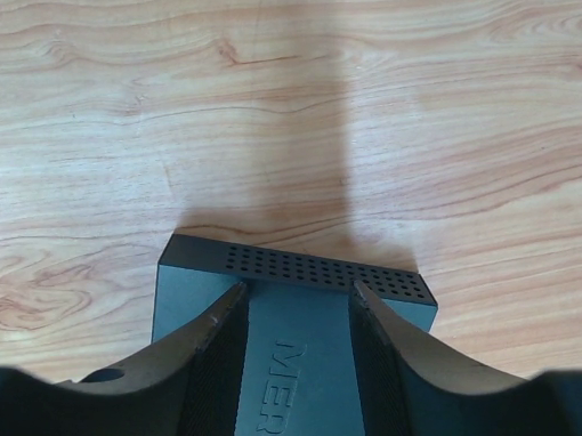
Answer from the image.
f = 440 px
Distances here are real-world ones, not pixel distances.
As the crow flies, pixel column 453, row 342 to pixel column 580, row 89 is 11.2 centimetres.
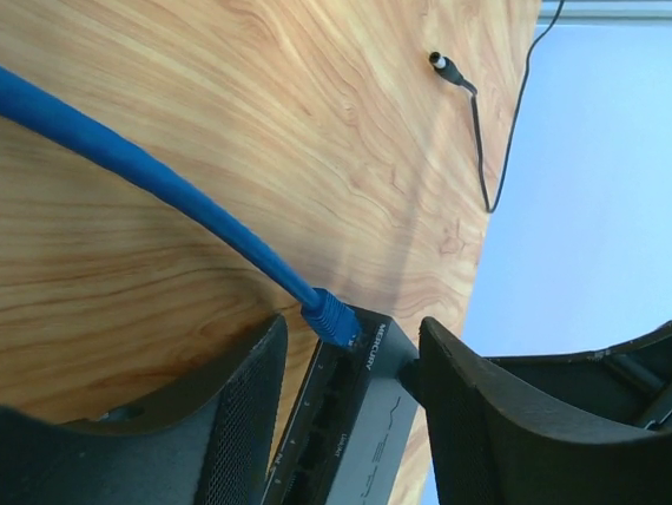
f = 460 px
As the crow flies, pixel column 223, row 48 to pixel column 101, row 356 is 7.1 centimetres.
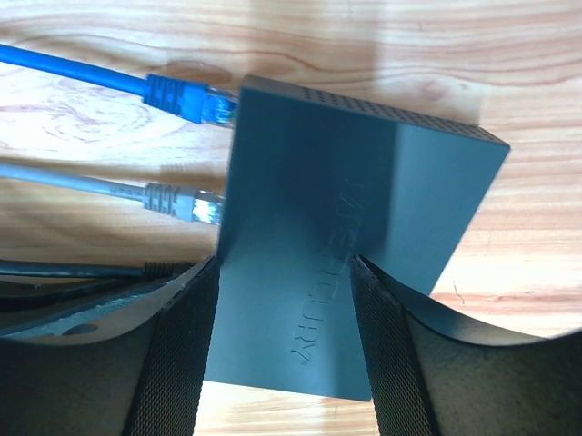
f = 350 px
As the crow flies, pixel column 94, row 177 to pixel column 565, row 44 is 19.8 centimetres.
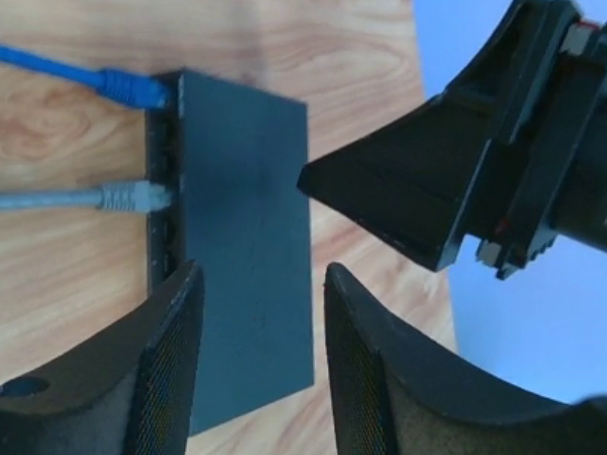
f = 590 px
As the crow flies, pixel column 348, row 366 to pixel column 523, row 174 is 13.2 centimetres.
